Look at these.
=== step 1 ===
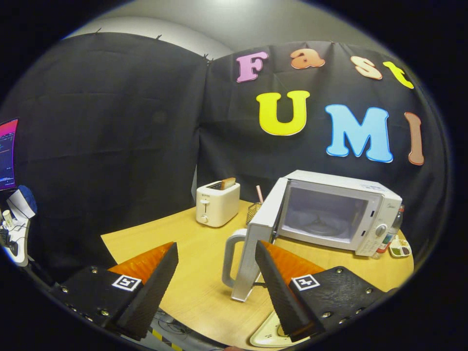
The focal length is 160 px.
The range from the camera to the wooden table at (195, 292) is 249 millimeters.
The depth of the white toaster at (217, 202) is 550 millimeters.
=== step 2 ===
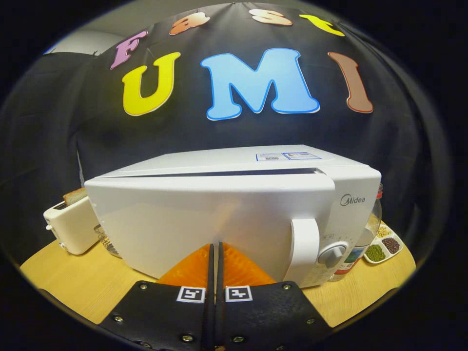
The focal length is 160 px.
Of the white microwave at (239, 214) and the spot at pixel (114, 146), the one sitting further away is the spot at pixel (114, 146).
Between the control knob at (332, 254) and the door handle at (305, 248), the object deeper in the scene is the control knob.
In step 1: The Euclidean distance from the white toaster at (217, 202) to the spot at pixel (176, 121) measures 714 millimeters.
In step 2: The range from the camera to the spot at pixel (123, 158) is 566 millimeters.
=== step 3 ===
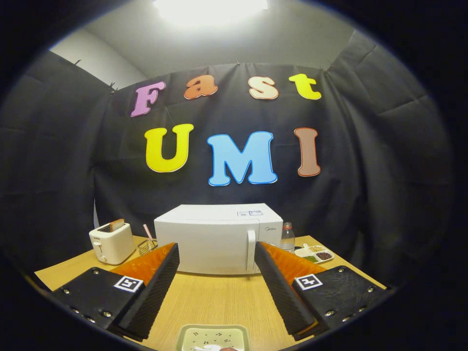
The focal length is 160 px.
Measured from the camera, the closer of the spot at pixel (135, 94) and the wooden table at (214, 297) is the wooden table at (214, 297).
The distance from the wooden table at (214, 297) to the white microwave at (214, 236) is 219 millimeters.
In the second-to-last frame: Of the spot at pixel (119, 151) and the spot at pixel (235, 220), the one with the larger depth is the spot at pixel (119, 151).
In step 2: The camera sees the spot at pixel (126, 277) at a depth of 213 millimeters.
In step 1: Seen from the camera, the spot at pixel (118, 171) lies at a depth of 691 millimeters.
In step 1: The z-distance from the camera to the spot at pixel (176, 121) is 934 millimeters.
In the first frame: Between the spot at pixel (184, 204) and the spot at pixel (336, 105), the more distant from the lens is the spot at pixel (184, 204).
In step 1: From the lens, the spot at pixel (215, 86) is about 1037 millimeters away.
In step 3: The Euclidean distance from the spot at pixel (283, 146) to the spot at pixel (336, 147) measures 323 millimeters.
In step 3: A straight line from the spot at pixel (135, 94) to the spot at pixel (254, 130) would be 976 millimeters long.
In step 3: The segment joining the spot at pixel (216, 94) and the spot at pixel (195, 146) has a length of 406 millimeters.
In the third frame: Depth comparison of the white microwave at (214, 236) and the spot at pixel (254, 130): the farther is the spot at pixel (254, 130).
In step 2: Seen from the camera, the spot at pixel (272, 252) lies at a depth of 131 millimeters.
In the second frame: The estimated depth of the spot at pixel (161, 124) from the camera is 507 millimeters.
